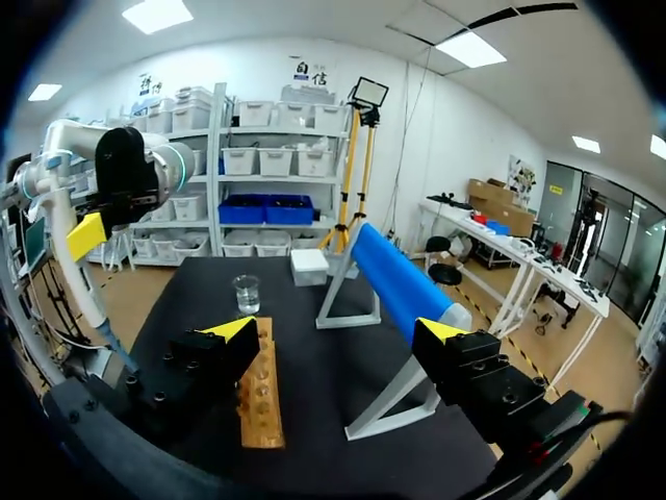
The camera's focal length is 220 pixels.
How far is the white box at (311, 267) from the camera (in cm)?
66.0
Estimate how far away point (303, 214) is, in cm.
186.4
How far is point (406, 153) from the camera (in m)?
2.506
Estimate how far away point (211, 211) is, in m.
1.722
